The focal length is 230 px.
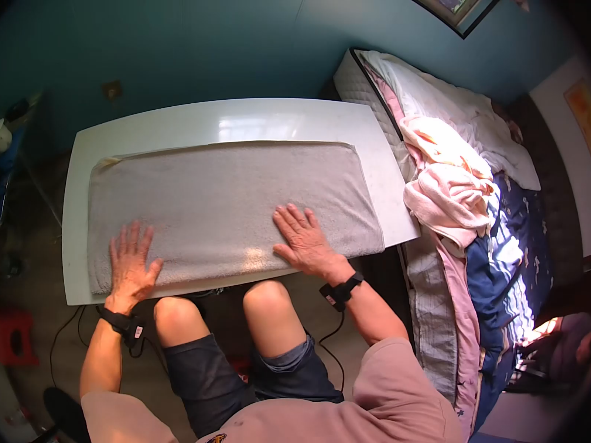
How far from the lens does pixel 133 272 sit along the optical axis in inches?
13.31

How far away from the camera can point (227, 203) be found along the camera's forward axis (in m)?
0.46

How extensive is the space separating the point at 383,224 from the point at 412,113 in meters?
0.38

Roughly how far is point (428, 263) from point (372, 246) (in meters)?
0.23

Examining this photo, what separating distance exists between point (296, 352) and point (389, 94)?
2.612 feet

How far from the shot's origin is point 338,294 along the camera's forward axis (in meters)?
0.43

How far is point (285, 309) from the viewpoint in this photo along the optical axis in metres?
0.42

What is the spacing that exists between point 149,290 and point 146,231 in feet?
0.40

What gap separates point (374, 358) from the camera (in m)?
0.31

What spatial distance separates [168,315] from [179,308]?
0.03 meters

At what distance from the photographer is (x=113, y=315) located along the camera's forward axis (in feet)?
0.88

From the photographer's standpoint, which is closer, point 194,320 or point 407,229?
point 194,320

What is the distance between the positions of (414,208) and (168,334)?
671mm

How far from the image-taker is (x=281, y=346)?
15.72 inches

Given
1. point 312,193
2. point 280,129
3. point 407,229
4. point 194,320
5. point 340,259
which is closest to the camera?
point 194,320

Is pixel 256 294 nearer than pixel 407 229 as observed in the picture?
Yes

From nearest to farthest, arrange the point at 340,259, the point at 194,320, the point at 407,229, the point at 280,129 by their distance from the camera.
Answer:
1. the point at 194,320
2. the point at 340,259
3. the point at 407,229
4. the point at 280,129

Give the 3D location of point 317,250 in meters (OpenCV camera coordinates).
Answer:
(0.044, 0.058, 0.454)

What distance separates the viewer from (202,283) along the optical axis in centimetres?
39.8

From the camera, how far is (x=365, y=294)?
399 mm

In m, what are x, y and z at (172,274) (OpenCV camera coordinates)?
(-0.236, 0.104, 0.384)

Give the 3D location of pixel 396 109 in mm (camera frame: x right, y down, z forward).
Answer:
(336, -365, 626)
